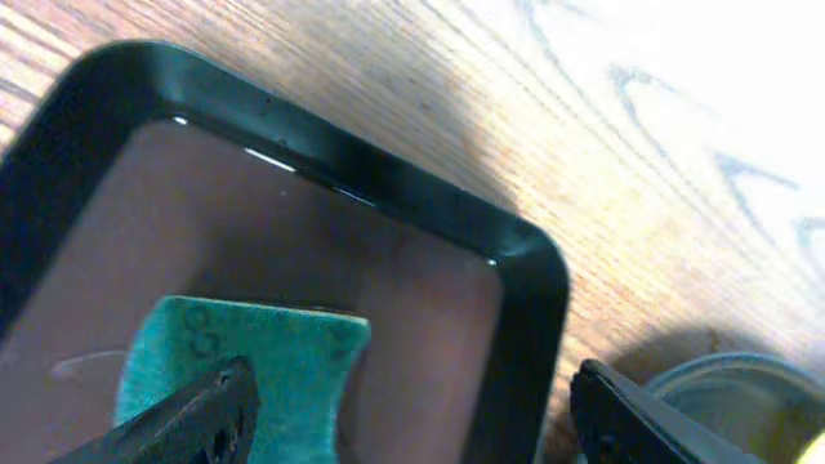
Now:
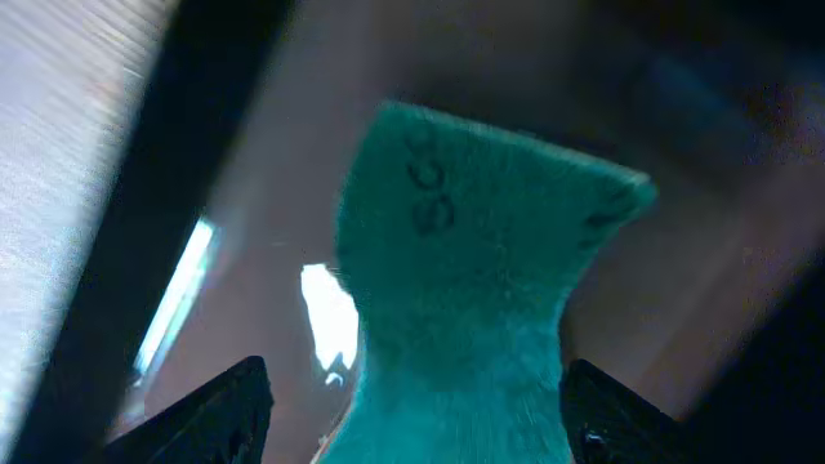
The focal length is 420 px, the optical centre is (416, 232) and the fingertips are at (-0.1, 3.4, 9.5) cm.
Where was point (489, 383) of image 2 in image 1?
out of view
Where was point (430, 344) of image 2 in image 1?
out of view
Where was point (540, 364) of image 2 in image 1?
out of view
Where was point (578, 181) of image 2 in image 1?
[318, 330]
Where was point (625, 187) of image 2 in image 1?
[351, 329]
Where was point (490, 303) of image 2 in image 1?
[271, 439]
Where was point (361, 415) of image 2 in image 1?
out of view
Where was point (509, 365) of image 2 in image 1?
out of view
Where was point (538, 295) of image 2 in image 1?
[309, 421]
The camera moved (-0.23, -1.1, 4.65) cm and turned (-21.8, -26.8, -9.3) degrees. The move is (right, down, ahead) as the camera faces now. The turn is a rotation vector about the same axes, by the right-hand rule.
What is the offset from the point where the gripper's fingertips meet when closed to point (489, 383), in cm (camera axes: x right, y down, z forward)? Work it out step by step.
In image 1: out of view, so can't triangulate
Depth by eye ≈ 11.5 cm
Right of the camera = (x - centre x) × depth / focal length = (489 - 416) × 11.5 / 420 = 2.0 cm
Down from the camera = (y - centre y) × depth / focal length = (383 - 232) × 11.5 / 420 = 4.1 cm
From the fingertips = (right, down, depth) - fingertips = (2.0, 4.1, 11.5) - (-0.1, 3.4, 9.5) = (2.1, 0.7, 2.0) cm
Would the fingertips close on that exact spot? maybe
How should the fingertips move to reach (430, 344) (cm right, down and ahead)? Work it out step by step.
In image 1: out of view, so can't triangulate
Depth by eye ≈ 11.3 cm
Right of the camera = (x - centre x) × depth / focal length = (430 - 416) × 11.3 / 420 = 0.4 cm
Down from the camera = (y - centre y) × depth / focal length = (344 - 232) × 11.3 / 420 = 3.0 cm
From the fingertips = (right, down, depth) - fingertips = (0.4, 3.0, 11.3) - (-0.1, 3.4, 9.5) = (0.5, -0.4, 1.8) cm
Would the fingertips close on that exact spot? no
